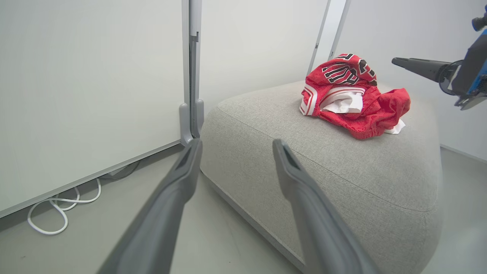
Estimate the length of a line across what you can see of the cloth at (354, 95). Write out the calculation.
Physical span ≈ 20.4 cm
Opposite edges: (308, 75), (400, 116)
Span in pixels = √((400 − 308)² + (116 − 75)²) = 101 px
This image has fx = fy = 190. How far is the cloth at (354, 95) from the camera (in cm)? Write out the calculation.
Distance = focal length × physical span ÷ span in pixels = 190 × 20.4 ÷ 101 = 38.4 cm
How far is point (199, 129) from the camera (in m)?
0.851
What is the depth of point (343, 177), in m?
0.313
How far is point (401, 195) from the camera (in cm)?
28.0
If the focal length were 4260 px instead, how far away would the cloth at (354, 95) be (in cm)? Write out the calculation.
Distance = focal length × physical span ÷ span in pixels = 4260 × 20.4 ÷ 101 = 860.4 cm
